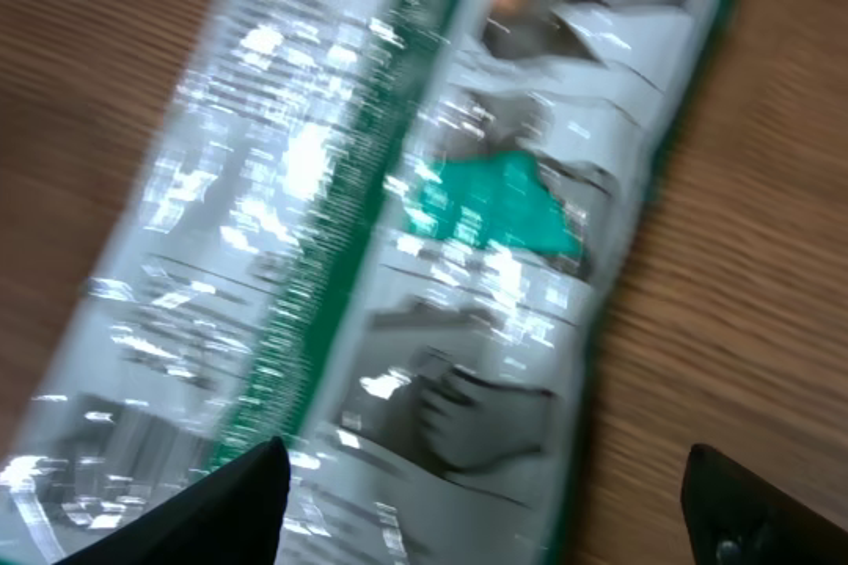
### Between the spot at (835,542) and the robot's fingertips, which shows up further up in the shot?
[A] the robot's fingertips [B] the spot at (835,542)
A

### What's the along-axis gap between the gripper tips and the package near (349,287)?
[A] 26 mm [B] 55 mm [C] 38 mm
C

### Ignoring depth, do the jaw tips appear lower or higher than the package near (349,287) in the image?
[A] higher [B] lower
B

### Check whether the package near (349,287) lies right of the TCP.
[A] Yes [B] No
B

